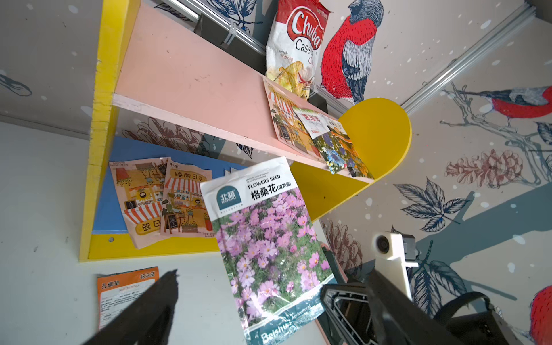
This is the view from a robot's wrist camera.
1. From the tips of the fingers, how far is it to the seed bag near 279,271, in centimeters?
11.7
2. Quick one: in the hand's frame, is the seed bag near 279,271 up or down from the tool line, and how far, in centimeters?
9.2 down
